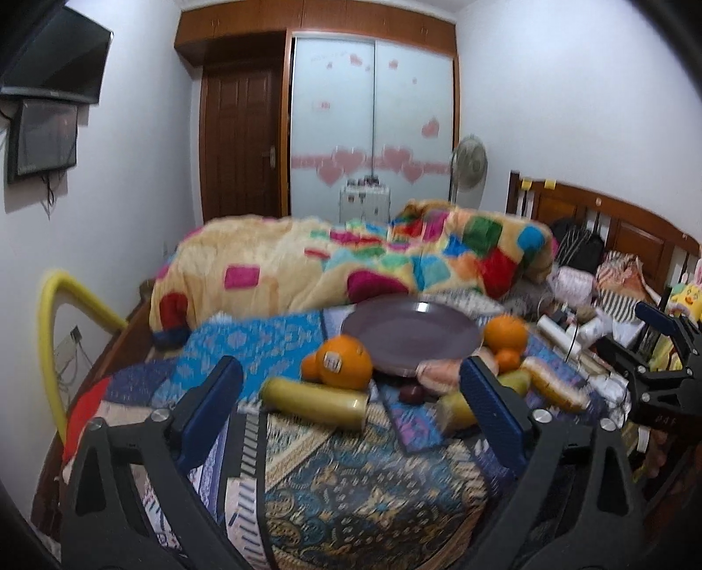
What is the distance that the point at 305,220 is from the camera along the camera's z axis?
114.3 cm

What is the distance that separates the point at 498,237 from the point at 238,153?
8.229 ft

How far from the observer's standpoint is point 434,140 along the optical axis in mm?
2070

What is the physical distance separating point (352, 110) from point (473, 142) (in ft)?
3.23

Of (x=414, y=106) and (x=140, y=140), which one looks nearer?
(x=140, y=140)

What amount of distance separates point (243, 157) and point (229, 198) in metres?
0.45

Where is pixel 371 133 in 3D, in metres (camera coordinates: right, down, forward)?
(0.161, -1.226, 1.975)

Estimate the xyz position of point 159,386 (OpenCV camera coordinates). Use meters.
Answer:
(-0.363, 0.196, 0.386)

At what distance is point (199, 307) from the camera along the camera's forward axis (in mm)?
612

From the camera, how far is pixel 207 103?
2.00 meters

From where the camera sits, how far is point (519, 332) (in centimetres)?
29.1

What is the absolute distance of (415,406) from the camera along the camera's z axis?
25.2 cm

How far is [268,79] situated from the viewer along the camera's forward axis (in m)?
2.04

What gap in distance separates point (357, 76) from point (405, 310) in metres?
2.18

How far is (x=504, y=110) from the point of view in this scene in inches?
56.88

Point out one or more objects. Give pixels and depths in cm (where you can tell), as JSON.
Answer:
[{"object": "colourful folded blanket", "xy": [351, 259], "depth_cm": 67.5}, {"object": "purple plate", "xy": [408, 336], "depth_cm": 36.6}, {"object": "dark red fruit", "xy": [411, 393], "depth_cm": 25.4}, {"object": "yellow padded rail", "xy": [47, 333]}, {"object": "sticker", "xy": [331, 361], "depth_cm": 24.5}, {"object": "banana", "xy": [553, 383], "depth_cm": 22.9}]

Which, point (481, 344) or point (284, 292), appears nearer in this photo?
point (481, 344)

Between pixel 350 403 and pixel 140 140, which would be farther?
pixel 140 140
